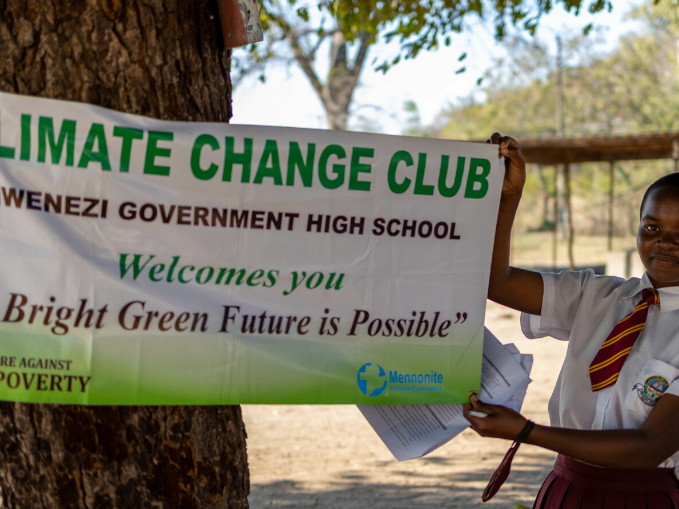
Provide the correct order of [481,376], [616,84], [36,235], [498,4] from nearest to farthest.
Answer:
1. [36,235]
2. [481,376]
3. [498,4]
4. [616,84]

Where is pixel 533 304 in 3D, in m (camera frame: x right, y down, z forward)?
(0.52, 0.13, 2.30)

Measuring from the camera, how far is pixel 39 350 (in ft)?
5.74

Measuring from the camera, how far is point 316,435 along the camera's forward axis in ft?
24.2

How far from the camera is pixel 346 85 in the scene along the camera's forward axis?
86.6 feet

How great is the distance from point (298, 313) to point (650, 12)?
45.9 m

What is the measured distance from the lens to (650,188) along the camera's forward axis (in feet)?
7.53

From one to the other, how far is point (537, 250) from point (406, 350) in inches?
1181

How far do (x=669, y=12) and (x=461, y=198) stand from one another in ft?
145

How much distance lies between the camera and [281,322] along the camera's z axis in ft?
6.14

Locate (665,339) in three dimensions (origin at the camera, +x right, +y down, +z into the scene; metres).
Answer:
(0.80, 0.21, 2.07)

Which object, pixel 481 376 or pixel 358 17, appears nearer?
pixel 481 376

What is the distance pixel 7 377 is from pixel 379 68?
211 inches

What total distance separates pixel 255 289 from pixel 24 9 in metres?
0.71

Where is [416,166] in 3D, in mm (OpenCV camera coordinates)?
(175, -199, 1958)

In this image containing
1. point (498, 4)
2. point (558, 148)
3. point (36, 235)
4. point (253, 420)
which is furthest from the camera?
point (558, 148)

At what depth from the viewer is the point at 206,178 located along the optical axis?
1.82 m

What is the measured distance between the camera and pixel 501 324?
13788mm

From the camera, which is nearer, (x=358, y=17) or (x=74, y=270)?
(x=74, y=270)

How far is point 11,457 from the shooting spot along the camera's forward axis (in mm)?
1794

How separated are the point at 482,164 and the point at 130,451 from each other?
101 centimetres

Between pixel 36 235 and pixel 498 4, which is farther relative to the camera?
pixel 498 4

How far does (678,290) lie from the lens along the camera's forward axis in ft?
6.95
